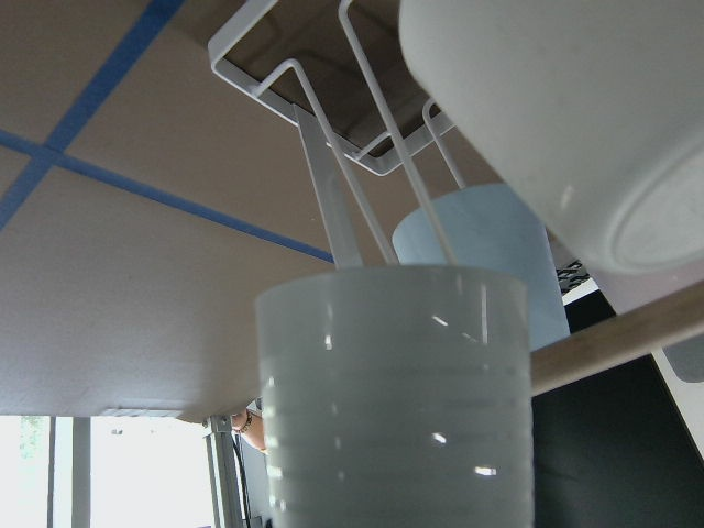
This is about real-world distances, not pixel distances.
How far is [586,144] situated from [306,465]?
85mm

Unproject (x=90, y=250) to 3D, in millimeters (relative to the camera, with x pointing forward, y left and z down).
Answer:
(332, 171, -8)

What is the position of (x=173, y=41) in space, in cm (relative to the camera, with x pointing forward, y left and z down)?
(21.9, 7.8, -9.5)

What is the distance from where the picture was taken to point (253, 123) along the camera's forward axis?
0.270 meters

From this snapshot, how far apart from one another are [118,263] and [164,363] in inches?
8.06

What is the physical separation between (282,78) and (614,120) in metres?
0.188

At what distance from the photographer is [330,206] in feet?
0.781

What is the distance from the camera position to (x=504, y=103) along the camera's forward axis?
4.40 inches

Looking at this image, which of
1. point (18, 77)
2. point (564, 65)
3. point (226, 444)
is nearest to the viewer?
point (564, 65)

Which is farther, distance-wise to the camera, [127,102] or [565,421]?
[565,421]

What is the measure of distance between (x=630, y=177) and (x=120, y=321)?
0.420 m

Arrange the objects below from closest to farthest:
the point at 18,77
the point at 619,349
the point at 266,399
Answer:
the point at 266,399
the point at 619,349
the point at 18,77

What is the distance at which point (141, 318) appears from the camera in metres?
0.429

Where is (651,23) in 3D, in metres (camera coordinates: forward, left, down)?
(0.089, -0.053, -0.042)

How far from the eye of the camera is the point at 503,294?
0.115 meters

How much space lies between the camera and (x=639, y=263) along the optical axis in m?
0.114

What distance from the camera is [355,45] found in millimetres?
201

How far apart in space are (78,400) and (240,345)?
0.637ft

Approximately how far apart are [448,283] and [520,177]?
0.103 ft

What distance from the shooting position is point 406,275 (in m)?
0.104

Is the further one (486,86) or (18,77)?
(18,77)

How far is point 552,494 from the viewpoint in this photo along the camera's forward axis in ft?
1.802

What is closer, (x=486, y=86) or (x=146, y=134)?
(x=486, y=86)
